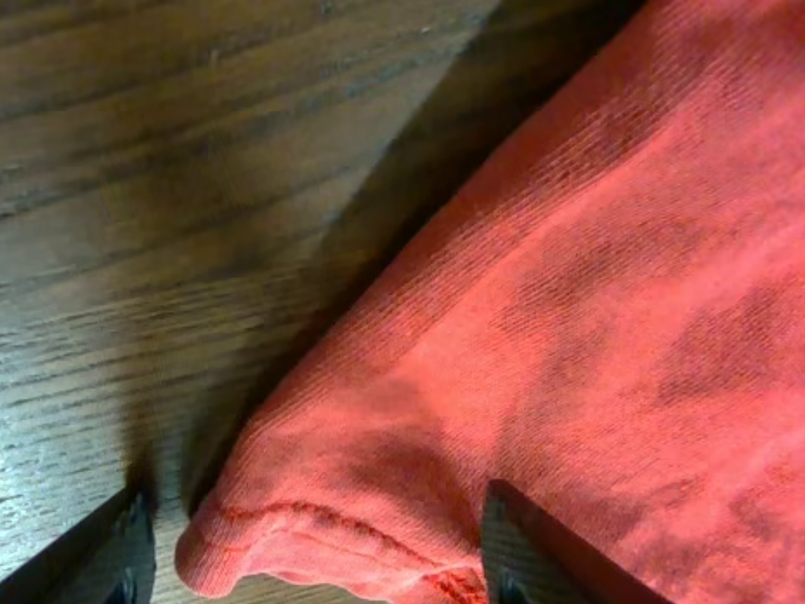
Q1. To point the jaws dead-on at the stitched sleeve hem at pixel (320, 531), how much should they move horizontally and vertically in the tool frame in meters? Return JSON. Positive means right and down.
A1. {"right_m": 0.001, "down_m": 0.004}

